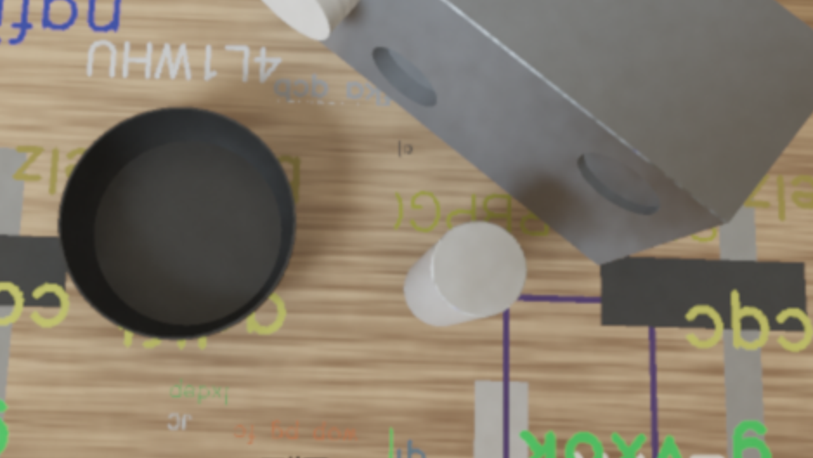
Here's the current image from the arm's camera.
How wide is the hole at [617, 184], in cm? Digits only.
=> 2.8
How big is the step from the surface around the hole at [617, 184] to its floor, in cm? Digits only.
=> 0.3
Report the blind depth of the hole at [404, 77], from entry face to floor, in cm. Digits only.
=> 0.8
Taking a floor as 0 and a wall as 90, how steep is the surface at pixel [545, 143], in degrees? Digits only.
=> 90
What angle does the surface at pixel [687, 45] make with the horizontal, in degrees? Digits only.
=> 0
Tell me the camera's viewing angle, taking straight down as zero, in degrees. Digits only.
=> 12
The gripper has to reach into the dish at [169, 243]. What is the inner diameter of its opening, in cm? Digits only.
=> 8.3
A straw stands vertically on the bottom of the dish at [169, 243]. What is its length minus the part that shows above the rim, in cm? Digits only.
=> 2.2
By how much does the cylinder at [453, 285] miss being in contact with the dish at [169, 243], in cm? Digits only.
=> 4.4
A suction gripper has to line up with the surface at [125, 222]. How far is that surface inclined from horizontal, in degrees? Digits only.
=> 0
